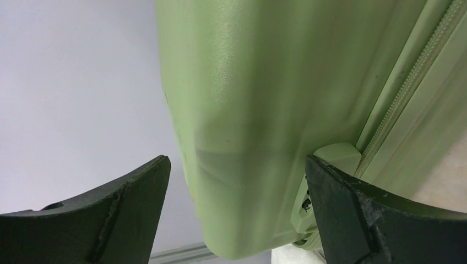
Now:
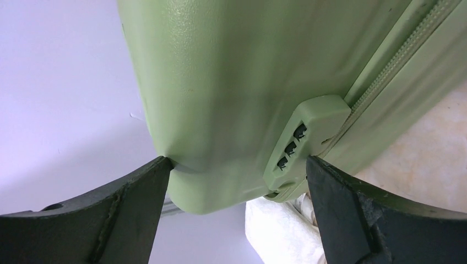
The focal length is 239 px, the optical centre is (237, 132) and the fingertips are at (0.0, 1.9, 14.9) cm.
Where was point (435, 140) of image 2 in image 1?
[442, 184]
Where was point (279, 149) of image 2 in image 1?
[302, 191]
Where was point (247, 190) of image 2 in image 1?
[276, 234]
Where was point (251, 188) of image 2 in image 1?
[280, 232]
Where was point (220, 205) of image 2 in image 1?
[250, 251]
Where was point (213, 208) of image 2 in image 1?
[244, 254]
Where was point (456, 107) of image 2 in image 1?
[454, 153]
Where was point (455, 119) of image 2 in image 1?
[456, 164]
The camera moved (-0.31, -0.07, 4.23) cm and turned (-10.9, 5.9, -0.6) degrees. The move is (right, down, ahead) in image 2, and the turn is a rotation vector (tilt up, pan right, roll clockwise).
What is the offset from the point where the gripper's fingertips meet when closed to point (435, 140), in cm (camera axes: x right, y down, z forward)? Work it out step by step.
Same point in image 1: (442, 184)
Lens distortion: small
Without the rotation = (442, 184) rotated by (10.9, -5.9, 0.6) degrees = (399, 137)
Parallax in x = 399 - 435 = -36 px
Pixels from centre = 399 - 237 = 162 px
Depth = (focal length · move right - pixels from centre · move ahead) / parallax = (239 · (-0.31) - 162 · 4.23) / (-36) = (-74.09 - 685.26) / (-36) = -759.35 / (-36) = 21.1 cm
Right of the camera ≈ 17.8 cm
Down from the camera ≈ 0.8 cm
From the fingertips = (right, down, depth) - fingertips = (17.8, 0.8, 21.1) - (0.0, 1.9, 14.9) = (17.8, -1.1, 6.2) cm
Between the fingers? no
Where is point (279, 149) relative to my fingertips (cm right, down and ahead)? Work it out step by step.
Same point in image 1: (302, 191)
Lens distortion: small
Without the rotation = (302, 191) rotated by (10.9, -5.9, 0.6) degrees = (274, 144)
Parallax in x = 274 - 279 = -5 px, too small to triangulate
Depth by eye ≈ 15.1 cm
Right of the camera = (x - centre x) · depth / focal length = (279 - 237) · 15.1 / 239 = 2.7 cm
Down from the camera = (y - centre y) · depth / focal length = (149 - 132) · 15.1 / 239 = 1.1 cm
From the fingertips = (right, down, depth) - fingertips = (2.7, 1.1, 15.1) - (0.0, 1.9, 14.9) = (2.7, -0.8, 0.2) cm
Between the fingers? maybe
